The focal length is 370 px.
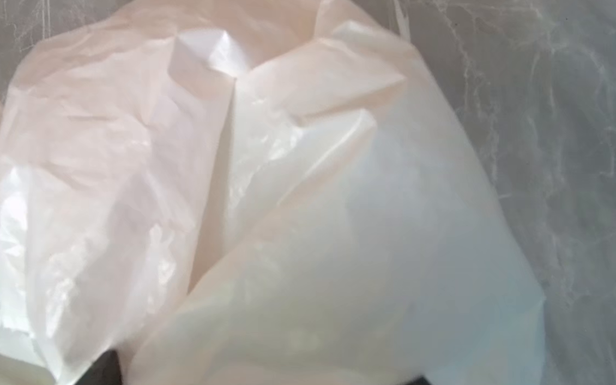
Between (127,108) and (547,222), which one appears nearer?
(127,108)

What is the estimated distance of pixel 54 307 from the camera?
7.9cm

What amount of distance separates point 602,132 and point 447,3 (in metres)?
0.097

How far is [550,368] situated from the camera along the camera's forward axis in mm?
207

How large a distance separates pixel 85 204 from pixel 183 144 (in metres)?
0.027

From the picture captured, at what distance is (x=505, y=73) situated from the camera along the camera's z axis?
206 millimetres

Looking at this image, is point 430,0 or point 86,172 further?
point 430,0

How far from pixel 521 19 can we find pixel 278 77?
7.02 inches

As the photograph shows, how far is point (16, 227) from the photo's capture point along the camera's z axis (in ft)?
0.279

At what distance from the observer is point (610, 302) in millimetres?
207

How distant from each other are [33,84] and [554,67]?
0.234 m

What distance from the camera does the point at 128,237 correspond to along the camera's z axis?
0.081 meters

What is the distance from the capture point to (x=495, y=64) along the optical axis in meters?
0.206

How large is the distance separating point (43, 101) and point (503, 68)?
21.2 cm

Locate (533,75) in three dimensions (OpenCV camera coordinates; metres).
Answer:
(0.114, -0.058, 0.206)

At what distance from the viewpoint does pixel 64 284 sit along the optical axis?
0.258 ft

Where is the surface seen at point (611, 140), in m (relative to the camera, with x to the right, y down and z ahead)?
(0.148, -0.025, 0.206)

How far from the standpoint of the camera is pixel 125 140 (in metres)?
0.081

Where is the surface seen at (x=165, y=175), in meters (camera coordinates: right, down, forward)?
(-0.034, -0.004, 0.082)
